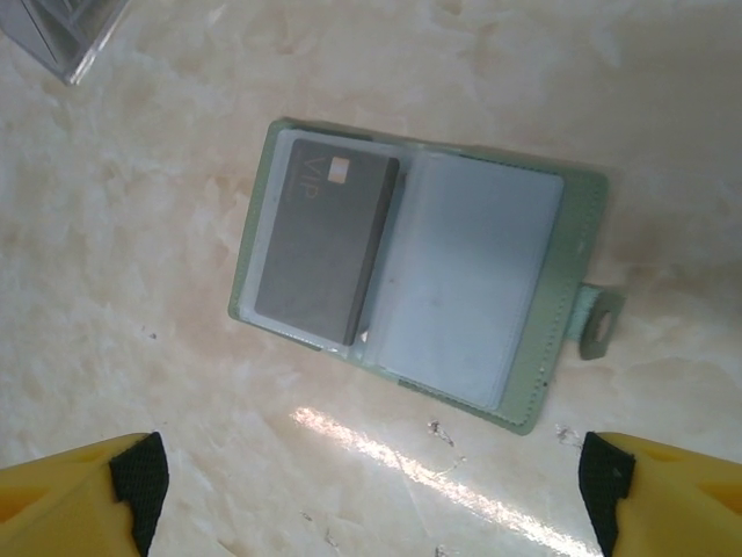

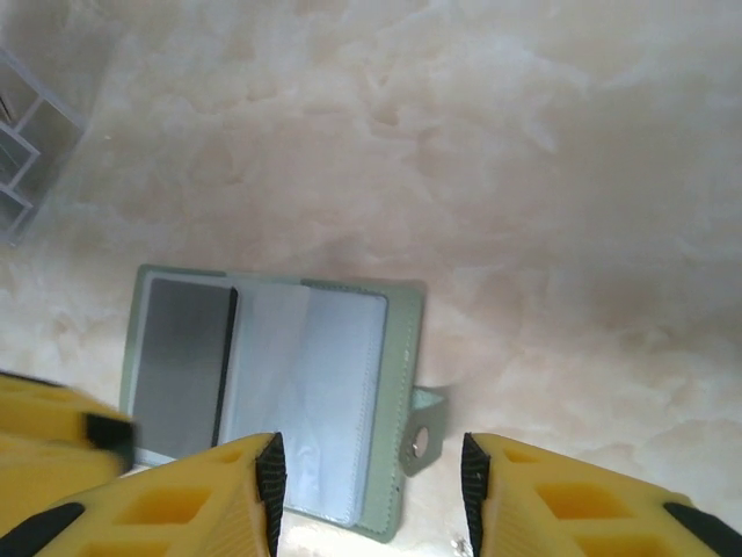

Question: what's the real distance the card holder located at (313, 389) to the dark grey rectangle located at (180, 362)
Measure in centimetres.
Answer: It's about 8.0 centimetres.

